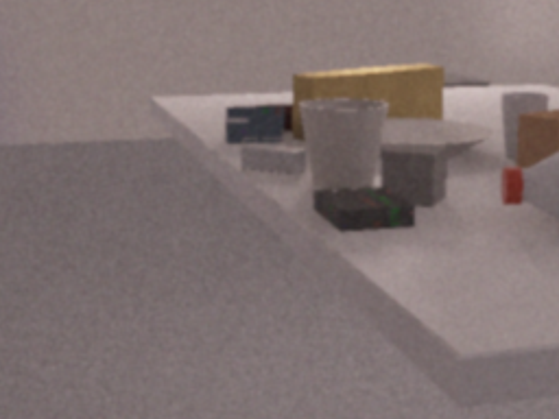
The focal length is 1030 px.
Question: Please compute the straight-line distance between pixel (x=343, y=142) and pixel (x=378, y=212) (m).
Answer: 0.151 meters

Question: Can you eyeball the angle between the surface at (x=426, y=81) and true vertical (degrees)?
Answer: 0°

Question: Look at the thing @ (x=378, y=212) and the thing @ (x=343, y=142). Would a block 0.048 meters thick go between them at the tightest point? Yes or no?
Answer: Yes

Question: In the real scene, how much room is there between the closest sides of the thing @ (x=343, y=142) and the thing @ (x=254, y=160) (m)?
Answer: 0.028 meters

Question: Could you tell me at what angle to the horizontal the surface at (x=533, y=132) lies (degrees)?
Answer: 90°

